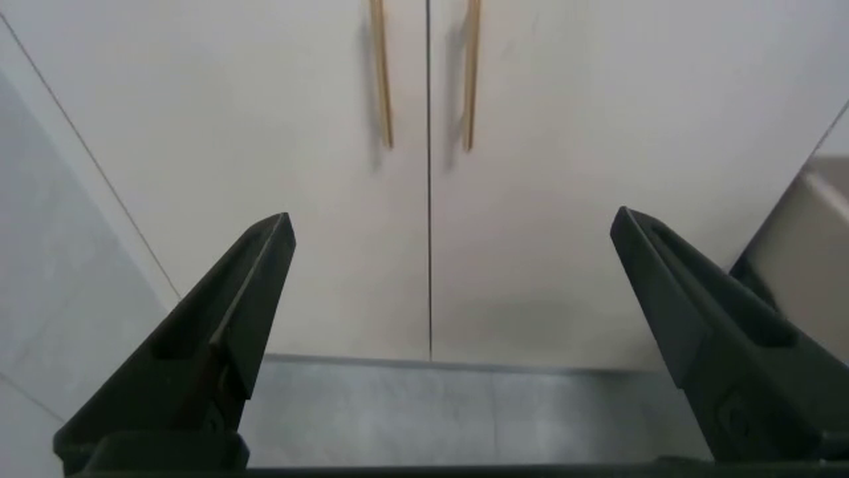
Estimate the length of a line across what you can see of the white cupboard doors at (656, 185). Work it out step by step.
Real size ≈ 36.7 cm
Edges: (433, 185), (788, 185)
Apparent size = 788 - 433 = 355 px
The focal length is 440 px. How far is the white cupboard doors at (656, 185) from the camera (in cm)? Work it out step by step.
Distance from the camera = focal length * real size / apparent size = 440 * 36.7 / 355 = 45.5 cm
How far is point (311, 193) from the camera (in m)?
0.477
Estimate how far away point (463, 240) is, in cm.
51.3
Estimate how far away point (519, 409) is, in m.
0.749
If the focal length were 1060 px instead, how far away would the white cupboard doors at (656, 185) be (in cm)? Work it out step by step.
Distance from the camera = focal length * real size / apparent size = 1060 * 36.7 / 355 = 109.6 cm
